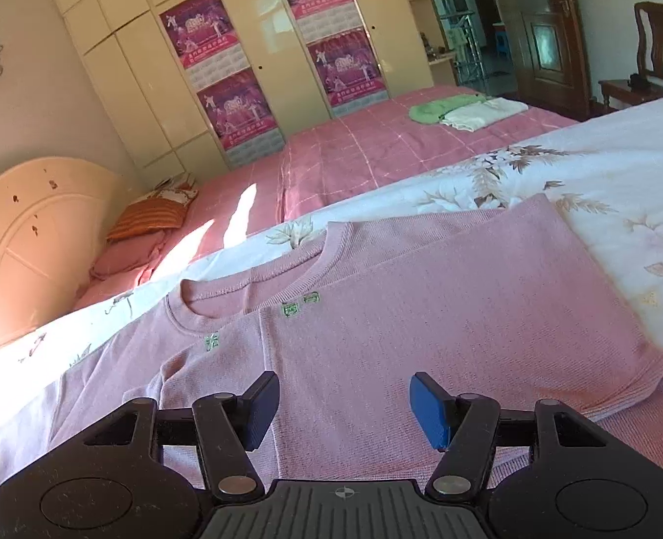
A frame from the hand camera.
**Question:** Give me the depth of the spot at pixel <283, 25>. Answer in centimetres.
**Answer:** 192.2 centimetres

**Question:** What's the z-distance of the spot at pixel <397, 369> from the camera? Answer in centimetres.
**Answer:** 20.6 centimetres

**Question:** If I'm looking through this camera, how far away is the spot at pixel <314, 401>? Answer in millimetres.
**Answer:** 210 millimetres

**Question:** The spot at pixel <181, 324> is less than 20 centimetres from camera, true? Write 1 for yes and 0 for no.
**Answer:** 0

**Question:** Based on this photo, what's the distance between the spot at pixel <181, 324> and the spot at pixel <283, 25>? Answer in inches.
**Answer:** 88.8 inches

